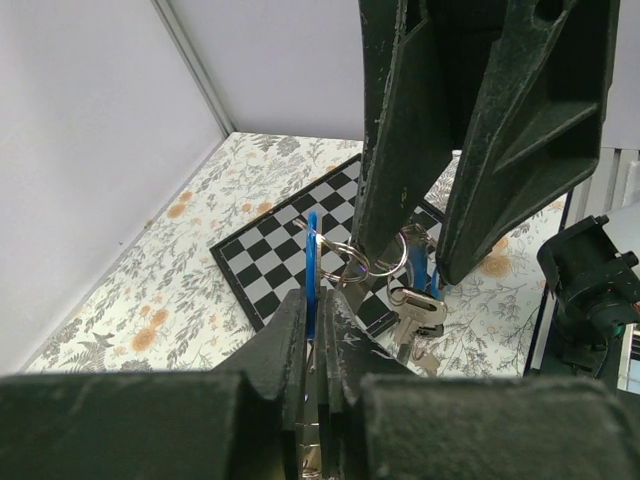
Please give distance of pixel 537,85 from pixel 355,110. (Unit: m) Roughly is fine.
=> 0.71 m
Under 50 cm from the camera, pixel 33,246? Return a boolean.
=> false
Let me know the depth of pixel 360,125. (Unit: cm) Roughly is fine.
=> 84 cm
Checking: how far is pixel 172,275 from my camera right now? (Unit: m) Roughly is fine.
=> 0.74 m
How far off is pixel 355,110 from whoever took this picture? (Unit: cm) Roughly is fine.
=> 81 cm
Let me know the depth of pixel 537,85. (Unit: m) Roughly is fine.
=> 0.14 m
